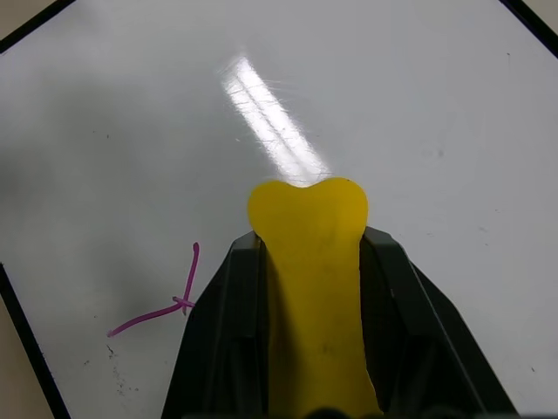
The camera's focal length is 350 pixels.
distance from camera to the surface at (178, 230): 12.9 cm
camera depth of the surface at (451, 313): 6.7 cm
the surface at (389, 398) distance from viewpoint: 7.0 cm
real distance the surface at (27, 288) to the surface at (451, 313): 13.9 cm
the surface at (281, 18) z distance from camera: 13.5 cm
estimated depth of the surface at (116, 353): 12.3 cm
